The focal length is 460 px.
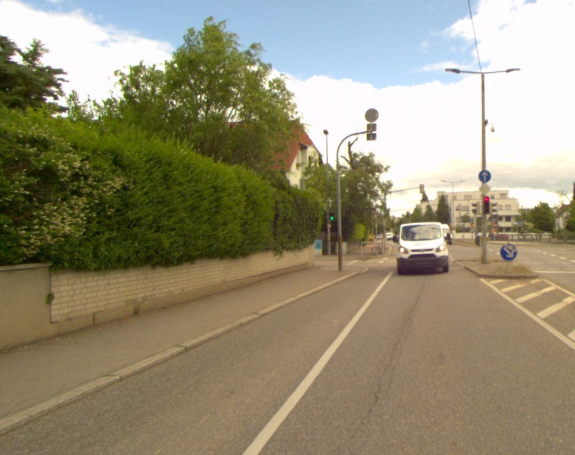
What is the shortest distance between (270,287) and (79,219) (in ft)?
23.5

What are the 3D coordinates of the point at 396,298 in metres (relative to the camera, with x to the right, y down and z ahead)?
(2.82, 1.81, 11.40)

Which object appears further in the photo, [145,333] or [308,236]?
[308,236]

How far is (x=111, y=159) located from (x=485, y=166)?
15.8 metres

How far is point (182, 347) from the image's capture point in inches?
298

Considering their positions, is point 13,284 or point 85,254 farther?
point 85,254

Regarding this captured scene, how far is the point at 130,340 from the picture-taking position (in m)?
8.14

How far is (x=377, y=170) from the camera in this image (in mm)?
31831

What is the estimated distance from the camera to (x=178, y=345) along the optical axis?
762 cm

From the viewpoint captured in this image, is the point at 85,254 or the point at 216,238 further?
the point at 216,238

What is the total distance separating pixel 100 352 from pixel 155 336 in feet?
3.40

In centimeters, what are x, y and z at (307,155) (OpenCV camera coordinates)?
(208, -604, 3984)

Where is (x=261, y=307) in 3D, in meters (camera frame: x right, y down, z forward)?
(-0.45, 1.83, 11.07)

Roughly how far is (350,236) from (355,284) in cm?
1673

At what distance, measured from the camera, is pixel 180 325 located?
30.0 ft

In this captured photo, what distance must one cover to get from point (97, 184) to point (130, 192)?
2.44 feet

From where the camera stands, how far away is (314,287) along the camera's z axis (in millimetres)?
14160

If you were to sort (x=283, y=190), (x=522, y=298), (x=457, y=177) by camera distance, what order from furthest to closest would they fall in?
(x=457, y=177)
(x=283, y=190)
(x=522, y=298)

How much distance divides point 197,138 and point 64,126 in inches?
247

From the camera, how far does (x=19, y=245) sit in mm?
7044

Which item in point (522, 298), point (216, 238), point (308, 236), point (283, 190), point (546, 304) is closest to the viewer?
point (546, 304)

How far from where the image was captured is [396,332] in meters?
7.51

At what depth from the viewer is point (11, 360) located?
717 cm
